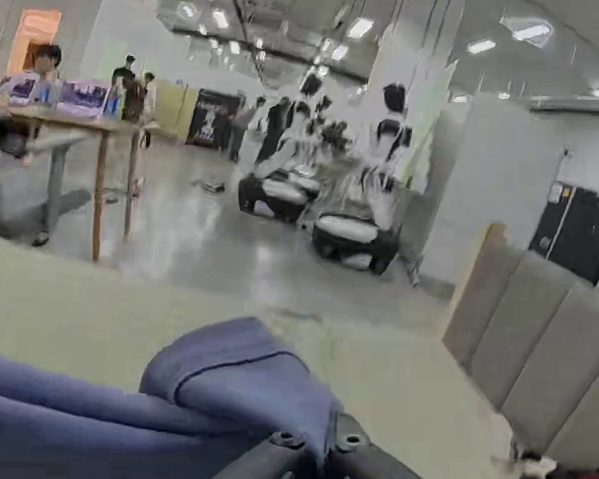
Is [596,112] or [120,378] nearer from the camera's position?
[120,378]

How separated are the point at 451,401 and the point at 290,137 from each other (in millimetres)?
3169

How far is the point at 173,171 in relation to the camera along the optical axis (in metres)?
4.73

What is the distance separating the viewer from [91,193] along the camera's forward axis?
139.0cm

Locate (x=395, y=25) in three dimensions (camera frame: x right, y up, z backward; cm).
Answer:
(148.4, 352.2, -507.9)

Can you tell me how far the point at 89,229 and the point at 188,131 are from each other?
491.4cm

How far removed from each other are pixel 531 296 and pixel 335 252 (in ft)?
7.28

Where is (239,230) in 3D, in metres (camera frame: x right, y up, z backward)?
(-0.515, 0.076, -3.074)

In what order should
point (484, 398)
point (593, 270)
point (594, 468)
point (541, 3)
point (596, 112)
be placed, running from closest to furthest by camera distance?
point (594, 468)
point (484, 398)
point (593, 270)
point (541, 3)
point (596, 112)

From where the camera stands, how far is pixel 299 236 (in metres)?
3.41

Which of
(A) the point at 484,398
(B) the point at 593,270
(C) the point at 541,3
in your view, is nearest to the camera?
(A) the point at 484,398

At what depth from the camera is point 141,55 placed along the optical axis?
6057mm

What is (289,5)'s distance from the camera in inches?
262.16

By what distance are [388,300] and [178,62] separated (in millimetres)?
6399

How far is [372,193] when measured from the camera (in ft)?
9.50

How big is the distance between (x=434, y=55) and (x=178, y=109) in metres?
4.67

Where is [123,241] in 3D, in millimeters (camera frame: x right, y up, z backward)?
(-1172, -3, -2224)

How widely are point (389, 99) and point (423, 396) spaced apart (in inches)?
100.45

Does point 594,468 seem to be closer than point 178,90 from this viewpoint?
Yes

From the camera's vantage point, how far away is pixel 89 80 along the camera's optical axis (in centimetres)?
172.0

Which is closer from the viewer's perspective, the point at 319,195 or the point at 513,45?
the point at 319,195

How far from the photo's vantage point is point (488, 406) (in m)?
0.68

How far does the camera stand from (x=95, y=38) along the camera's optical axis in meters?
5.21
